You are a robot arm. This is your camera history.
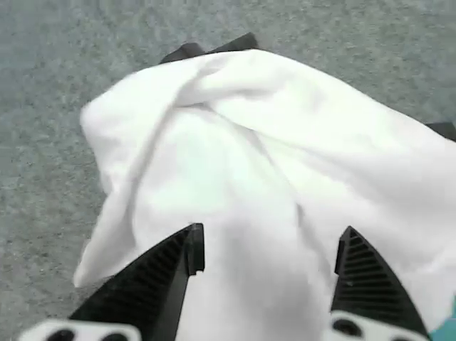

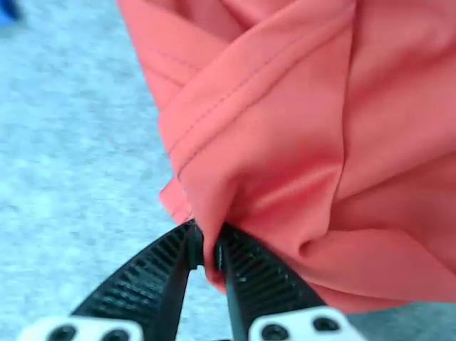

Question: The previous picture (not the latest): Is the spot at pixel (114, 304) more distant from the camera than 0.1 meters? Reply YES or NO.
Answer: NO

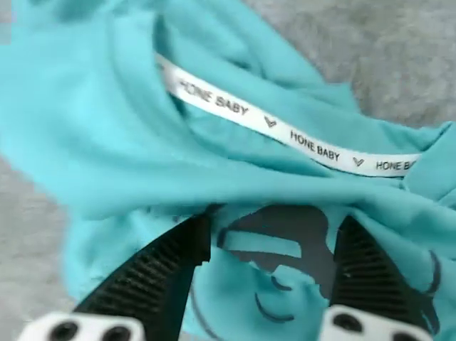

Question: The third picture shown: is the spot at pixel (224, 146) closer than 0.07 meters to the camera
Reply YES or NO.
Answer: NO

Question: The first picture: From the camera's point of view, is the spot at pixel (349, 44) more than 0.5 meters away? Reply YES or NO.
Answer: NO

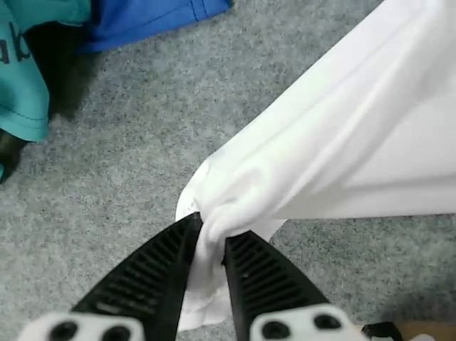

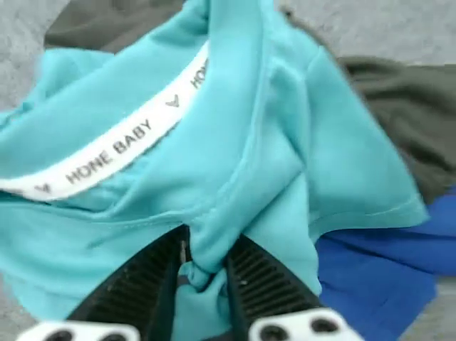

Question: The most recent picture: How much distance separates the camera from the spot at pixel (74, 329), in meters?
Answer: 0.070 meters

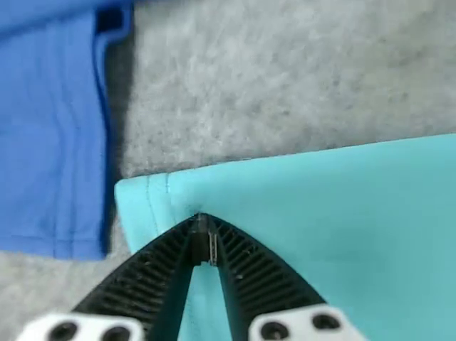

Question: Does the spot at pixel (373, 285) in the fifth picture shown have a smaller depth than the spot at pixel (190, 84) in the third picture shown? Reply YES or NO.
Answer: NO

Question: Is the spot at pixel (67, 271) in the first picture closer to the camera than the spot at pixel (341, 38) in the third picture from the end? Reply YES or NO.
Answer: NO

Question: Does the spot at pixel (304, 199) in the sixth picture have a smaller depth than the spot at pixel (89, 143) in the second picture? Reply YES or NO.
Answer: YES

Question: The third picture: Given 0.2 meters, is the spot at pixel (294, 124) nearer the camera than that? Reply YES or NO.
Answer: YES

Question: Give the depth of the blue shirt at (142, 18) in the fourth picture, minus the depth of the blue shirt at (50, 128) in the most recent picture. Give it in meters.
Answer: 0.062 meters

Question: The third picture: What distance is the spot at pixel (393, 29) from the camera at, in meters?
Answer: 0.154 meters

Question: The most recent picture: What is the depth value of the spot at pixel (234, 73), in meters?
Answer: 0.121 meters

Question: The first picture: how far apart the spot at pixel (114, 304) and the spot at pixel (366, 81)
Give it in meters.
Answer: 0.241 meters

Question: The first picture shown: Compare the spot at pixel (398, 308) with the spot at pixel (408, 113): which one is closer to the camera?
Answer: The spot at pixel (398, 308)

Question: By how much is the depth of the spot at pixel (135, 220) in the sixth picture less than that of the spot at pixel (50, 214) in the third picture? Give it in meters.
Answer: 0.029 meters

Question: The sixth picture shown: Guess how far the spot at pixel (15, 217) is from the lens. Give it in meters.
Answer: 0.123 meters

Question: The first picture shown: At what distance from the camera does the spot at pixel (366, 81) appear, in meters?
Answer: 0.252 meters

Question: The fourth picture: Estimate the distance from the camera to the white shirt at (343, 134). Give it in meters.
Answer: 0.126 meters

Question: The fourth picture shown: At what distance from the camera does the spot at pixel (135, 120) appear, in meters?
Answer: 0.197 meters

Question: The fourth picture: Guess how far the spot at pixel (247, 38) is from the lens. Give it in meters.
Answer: 0.170 meters

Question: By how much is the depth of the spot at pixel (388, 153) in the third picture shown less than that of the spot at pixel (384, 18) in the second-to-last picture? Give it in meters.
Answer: 0.058 meters

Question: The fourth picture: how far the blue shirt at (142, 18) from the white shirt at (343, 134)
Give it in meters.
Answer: 0.125 meters

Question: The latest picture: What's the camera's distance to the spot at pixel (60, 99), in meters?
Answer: 0.112 meters

